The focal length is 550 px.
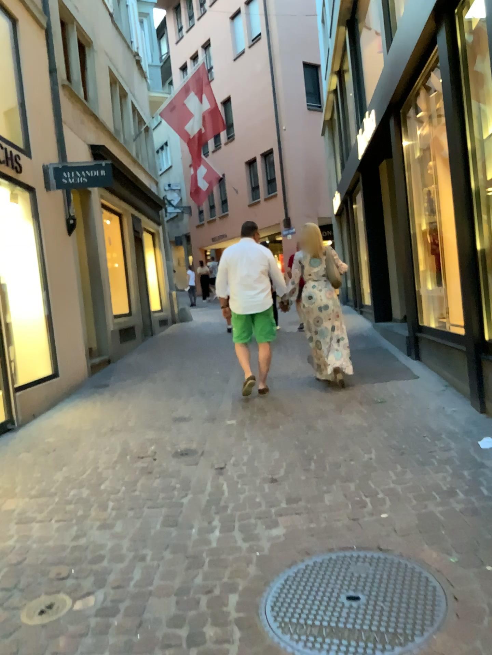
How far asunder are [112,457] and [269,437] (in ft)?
3.88

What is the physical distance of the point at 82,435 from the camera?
15.4 feet

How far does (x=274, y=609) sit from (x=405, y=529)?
803 millimetres

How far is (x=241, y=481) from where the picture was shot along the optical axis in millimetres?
3434

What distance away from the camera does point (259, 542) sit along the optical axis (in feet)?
8.66

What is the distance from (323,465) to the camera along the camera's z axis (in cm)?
351

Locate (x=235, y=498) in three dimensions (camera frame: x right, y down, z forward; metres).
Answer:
(-0.05, 1.03, 3.17)

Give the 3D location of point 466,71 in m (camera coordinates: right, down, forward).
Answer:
(1.66, -1.86, 4.11)

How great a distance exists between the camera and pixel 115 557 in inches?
104

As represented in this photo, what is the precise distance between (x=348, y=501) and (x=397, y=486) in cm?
31

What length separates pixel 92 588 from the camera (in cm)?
240

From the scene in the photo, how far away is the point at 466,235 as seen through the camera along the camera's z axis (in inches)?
160

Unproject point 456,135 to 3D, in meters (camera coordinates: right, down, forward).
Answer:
(1.58, -1.38, 4.11)

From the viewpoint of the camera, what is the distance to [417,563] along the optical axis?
2299mm

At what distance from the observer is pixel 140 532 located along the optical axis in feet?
9.44

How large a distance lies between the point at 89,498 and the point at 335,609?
71.3 inches
